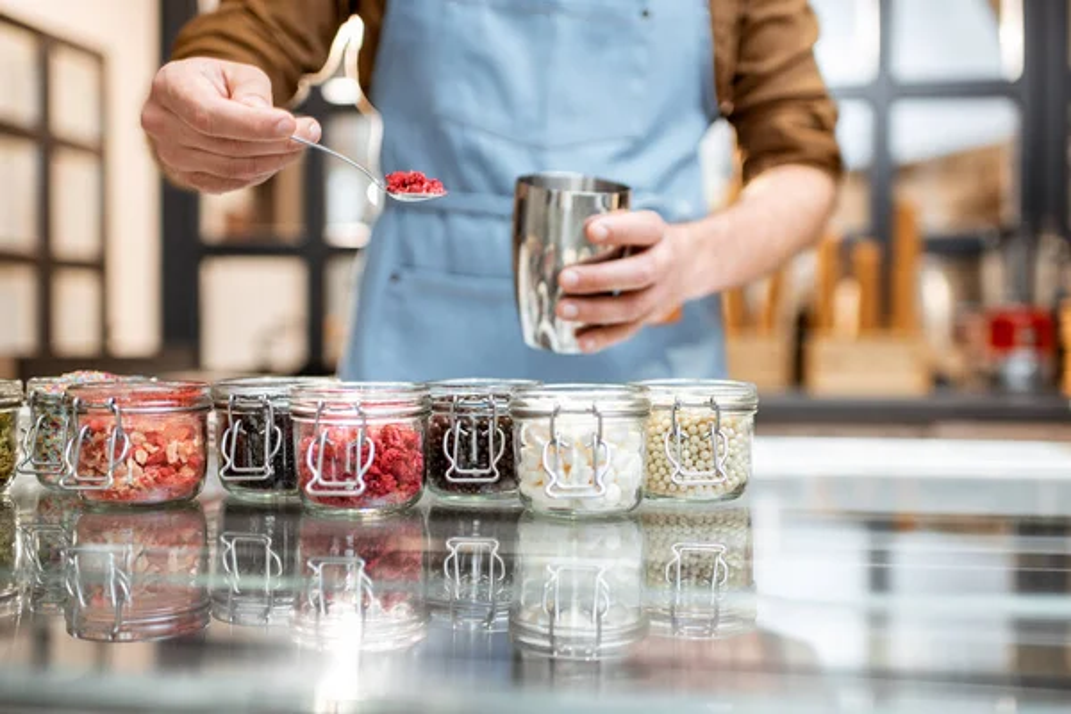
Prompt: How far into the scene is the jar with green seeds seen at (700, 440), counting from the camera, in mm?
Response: Its depth is about 1219 mm.

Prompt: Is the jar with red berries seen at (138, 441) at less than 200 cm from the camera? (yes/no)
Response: yes

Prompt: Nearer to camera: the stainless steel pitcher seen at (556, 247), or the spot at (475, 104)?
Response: The stainless steel pitcher seen at (556, 247), it seems.

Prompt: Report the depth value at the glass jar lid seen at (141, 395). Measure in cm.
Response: About 120.4 cm from the camera.

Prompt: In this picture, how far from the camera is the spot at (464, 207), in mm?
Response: About 1638 mm.

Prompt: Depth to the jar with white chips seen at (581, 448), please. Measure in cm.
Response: Around 115.4 cm.

